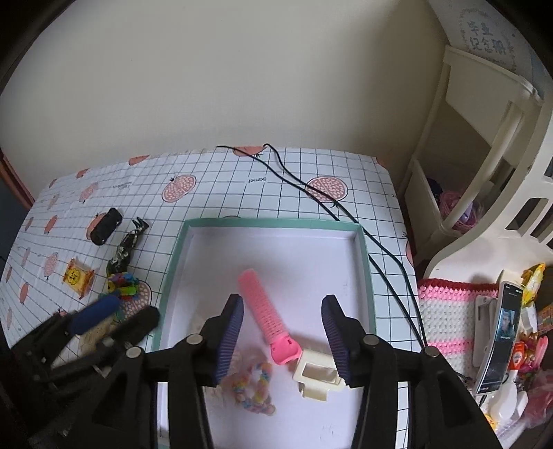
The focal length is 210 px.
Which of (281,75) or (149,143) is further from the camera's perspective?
(149,143)

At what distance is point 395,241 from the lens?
0.29m

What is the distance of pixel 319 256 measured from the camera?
27.4 cm

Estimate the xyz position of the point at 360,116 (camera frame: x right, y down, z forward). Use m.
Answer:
(0.160, -0.238, 0.361)

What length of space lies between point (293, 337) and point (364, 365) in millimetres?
169

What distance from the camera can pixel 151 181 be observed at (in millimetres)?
362

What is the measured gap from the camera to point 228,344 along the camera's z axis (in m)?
0.08

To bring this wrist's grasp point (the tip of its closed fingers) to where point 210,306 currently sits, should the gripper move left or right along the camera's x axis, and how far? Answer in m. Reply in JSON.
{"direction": "left", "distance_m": 0.086}

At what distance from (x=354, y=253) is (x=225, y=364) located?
0.781ft

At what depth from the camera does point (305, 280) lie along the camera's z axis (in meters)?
0.26

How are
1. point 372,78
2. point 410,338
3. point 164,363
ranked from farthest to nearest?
1. point 372,78
2. point 410,338
3. point 164,363

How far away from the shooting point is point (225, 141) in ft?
1.40

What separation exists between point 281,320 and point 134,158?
19.66 inches

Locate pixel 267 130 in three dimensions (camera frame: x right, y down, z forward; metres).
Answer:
(-0.029, -0.215, 0.400)

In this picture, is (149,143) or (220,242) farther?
(149,143)

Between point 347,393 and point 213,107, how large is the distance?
520 millimetres

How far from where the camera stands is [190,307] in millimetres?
231

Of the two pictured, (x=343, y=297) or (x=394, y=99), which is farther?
(x=394, y=99)

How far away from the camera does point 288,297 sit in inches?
9.62

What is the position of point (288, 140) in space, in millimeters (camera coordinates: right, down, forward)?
(14, -198, 415)

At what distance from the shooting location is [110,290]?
20.6 cm

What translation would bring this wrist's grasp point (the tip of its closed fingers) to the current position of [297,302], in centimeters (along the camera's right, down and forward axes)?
(1.7, 4.4, 11.2)

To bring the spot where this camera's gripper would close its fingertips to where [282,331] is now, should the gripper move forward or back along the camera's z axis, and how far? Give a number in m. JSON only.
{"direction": "forward", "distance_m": 0.071}

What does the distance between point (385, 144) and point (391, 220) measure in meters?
0.20

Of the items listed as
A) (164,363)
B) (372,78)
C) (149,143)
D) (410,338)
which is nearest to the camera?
(164,363)

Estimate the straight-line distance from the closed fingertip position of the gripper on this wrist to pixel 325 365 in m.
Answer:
0.11

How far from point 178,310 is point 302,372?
0.16 m
